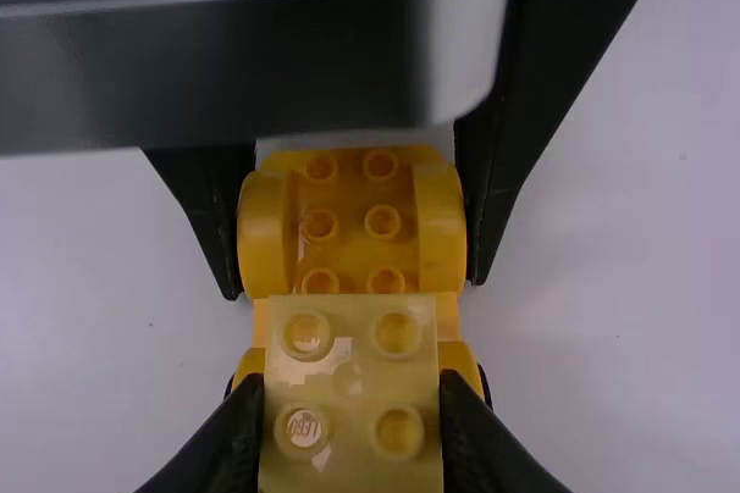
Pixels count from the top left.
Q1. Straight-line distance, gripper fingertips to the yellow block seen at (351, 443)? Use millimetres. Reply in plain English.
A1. The gap from the gripper tips to the yellow block seen at (351, 443) is around 12 mm.

